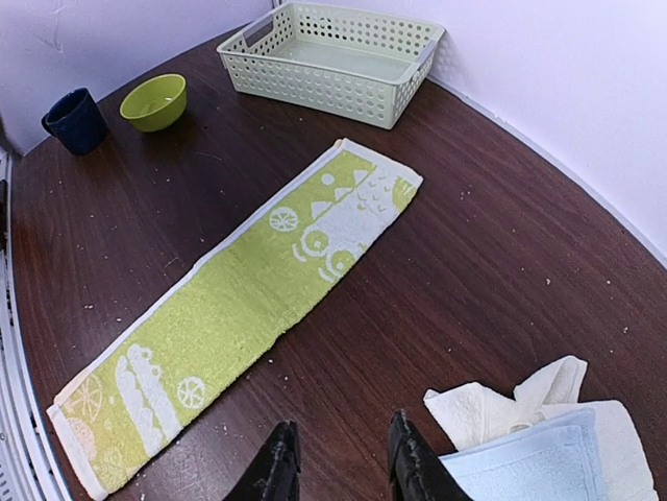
how much deeper in the frame is the pale green plastic basket near x=334, y=57 than the cream towel near x=501, y=402
Give it in cm.
29.6 cm.

Is the distance from the camera to pixel x=223, y=225 greater than the distance to pixel x=385, y=75? True or false?
False.

depth from camera for pixel x=413, y=144
Give it in cm.
43.5 cm.

By how much does the camera's distance to pixel x=630, y=272 exceed its distance to pixel x=546, y=455 (cm)?
12.6 cm.

What's the 3D distance pixel x=413, y=144 to pixel x=572, y=359 (cm)?
31.4 cm.

I want to know how far pixel x=223, y=225 is from the cream towel near x=501, y=402. Give it in cm.
33.4 cm.

In this photo, does pixel x=130, y=174 lie less than 77 cm from the point the shot was taken from? True or false?
True.

